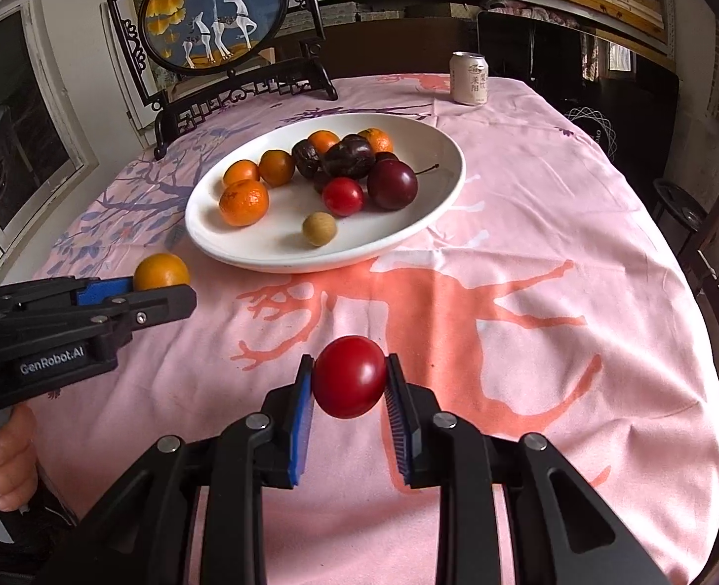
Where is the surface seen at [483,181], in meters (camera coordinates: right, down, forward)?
(0.116, -0.103, 0.254)

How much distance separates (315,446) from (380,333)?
7.4 centimetres

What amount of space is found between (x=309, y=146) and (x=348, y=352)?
8.51 inches

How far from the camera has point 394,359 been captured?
113mm

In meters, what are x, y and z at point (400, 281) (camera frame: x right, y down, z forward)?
(0.027, -0.007, 0.198)

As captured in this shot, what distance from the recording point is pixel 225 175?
26.4 centimetres

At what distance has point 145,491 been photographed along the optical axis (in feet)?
0.154

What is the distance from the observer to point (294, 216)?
248 millimetres

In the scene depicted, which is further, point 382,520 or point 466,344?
point 466,344

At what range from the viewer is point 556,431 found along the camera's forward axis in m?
0.120

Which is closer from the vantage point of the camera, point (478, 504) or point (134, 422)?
point (478, 504)

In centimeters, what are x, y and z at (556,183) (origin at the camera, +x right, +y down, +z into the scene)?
(19.6, -10.7, 24.1)

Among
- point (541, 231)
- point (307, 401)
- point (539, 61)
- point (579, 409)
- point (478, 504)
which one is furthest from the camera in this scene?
point (539, 61)

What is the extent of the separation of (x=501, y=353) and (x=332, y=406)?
0.336 feet

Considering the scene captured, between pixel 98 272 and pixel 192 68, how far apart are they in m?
0.448

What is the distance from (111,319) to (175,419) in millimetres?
96

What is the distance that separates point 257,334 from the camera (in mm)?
187

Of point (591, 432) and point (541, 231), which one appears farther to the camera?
point (541, 231)

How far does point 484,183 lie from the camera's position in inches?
9.94

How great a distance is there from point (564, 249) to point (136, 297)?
26.9 cm

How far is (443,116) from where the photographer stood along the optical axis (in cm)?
34.3

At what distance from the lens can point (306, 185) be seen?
278 millimetres

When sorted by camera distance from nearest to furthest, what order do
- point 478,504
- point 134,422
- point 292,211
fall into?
point 478,504 → point 134,422 → point 292,211
